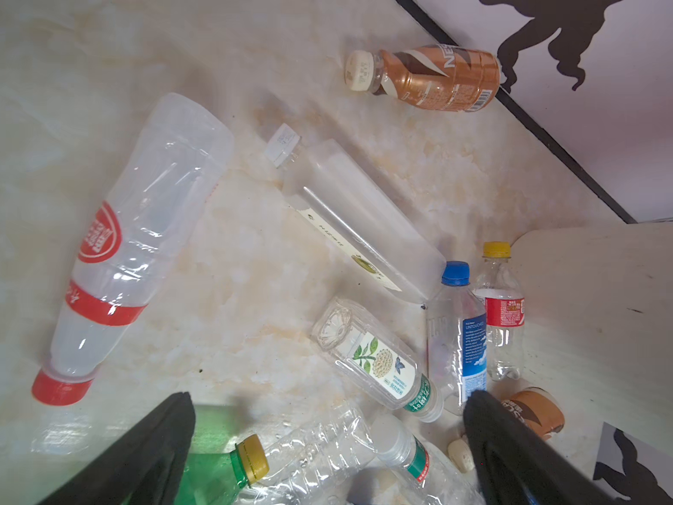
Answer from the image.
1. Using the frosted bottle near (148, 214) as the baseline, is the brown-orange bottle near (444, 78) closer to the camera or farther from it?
farther
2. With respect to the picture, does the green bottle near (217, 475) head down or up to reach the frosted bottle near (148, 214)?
up
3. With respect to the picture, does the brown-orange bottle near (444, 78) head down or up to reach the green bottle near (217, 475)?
down
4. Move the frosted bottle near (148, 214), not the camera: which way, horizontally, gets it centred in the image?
right
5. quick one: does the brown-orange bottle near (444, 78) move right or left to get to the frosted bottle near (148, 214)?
left
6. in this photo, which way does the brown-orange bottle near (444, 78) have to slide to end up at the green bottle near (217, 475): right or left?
left
